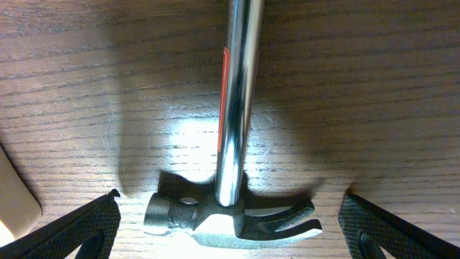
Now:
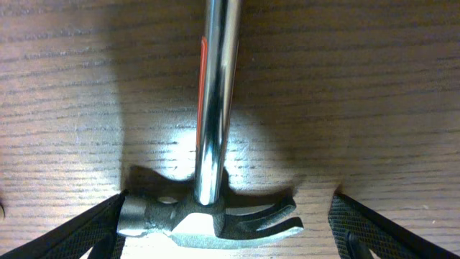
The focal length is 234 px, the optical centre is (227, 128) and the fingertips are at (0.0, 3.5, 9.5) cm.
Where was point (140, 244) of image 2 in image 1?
[164, 242]
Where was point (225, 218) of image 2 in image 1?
[244, 219]
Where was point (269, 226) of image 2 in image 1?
[288, 228]
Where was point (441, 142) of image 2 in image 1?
out of view
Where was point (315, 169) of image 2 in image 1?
[337, 172]
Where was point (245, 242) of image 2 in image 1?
[264, 243]
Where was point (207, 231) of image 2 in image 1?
[227, 231]
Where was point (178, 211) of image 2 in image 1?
[200, 212]
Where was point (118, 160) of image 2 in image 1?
[145, 163]
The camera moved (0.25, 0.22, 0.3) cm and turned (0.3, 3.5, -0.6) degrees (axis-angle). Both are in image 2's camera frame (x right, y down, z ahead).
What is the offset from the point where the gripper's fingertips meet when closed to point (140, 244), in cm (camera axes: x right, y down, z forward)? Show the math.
Same point in image 1: (164, 242)
Lens distortion: small
Corrected for the turn = (164, 242) rotated by (-0.3, -3.5, 0.6) degrees = (147, 245)
Disparity in x = 147 − 140 = 7 px, too small to triangulate
Depth ≈ 11.2 cm
Right of the camera = (x − centre x) × depth / focal length = (140 − 227) × 11.2 / 234 = -4.2 cm
Down from the camera = (y − centre y) × depth / focal length = (244 − 128) × 11.2 / 234 = 5.6 cm
From the fingertips = (right, down, depth) − fingertips = (-4.2, 5.6, 11.2) − (0.0, 3.5, 9.5) = (-4.2, 2.1, 1.7) cm
If I closed now, would that point be between the fingertips? no
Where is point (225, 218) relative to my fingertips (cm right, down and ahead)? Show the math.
Same point in image 1: (244, 219)
Lens distortion: small
Corrected for the turn = (244, 219) rotated by (-0.3, -3.5, 0.6) degrees = (229, 220)
Disparity in x = 229 − 225 = 4 px, too small to triangulate
Depth ≈ 9.2 cm
Right of the camera = (x − centre x) × depth / focal length = (225 − 227) × 9.2 / 234 = -0.1 cm
Down from the camera = (y − centre y) × depth / focal length = (218 − 128) × 9.2 / 234 = 3.5 cm
From the fingertips = (right, down, depth) − fingertips = (-0.1, 3.5, 9.2) − (0.0, 3.5, 9.5) = (-0.1, 0.0, -0.3) cm
If I closed now, would that point be between the fingertips? yes
